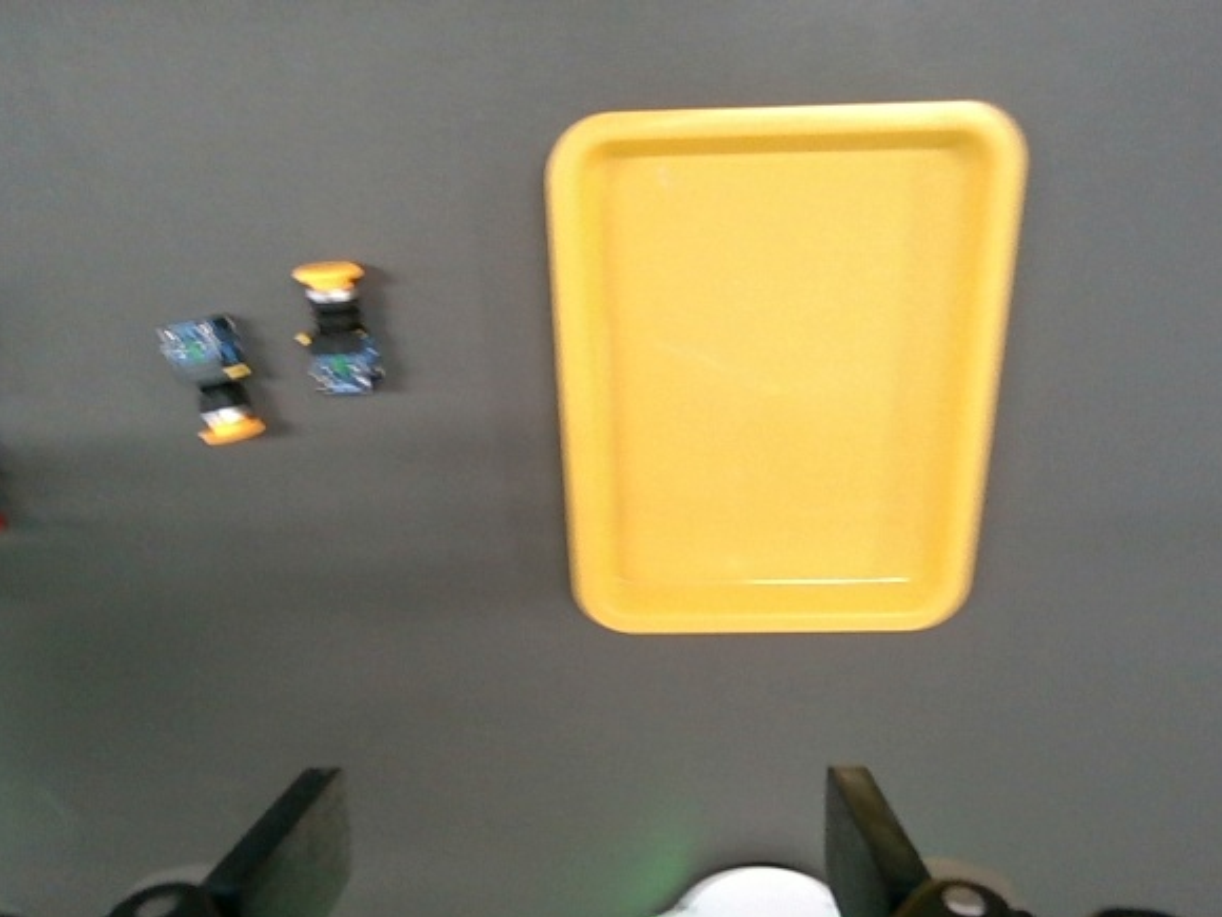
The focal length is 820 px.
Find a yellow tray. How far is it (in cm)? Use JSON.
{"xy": [784, 127], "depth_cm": 44.6}
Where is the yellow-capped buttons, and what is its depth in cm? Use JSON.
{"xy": [211, 376], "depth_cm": 53.0}
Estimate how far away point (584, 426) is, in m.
0.53
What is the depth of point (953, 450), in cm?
52.4
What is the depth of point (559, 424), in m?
0.55
